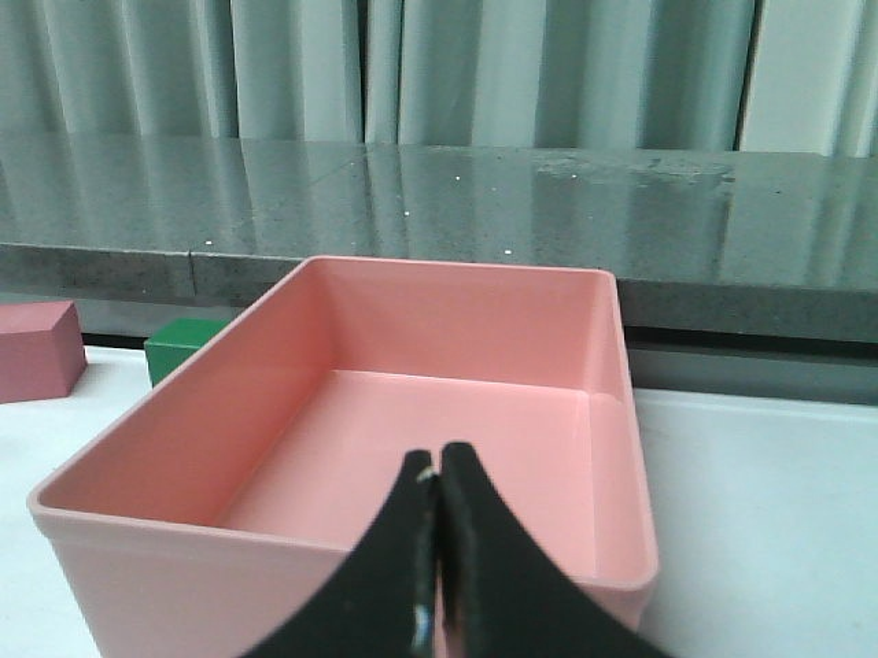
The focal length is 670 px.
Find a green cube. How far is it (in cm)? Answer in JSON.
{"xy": [179, 339], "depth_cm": 52.7}
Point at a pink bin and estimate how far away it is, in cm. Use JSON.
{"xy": [206, 514], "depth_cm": 38.4}
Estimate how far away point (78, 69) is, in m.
1.200
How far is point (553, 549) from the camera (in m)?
0.370
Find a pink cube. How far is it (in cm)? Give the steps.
Pixel: (41, 336)
Edge pixels: (43, 303), (43, 398)
Size in pixels = 398 - 303 = 95 px
True size ≈ 7.9 cm
Depth = focal length · true size / size in pixels = 670 · 7.9 / 95 = 55.7 cm
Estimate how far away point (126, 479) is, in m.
0.318
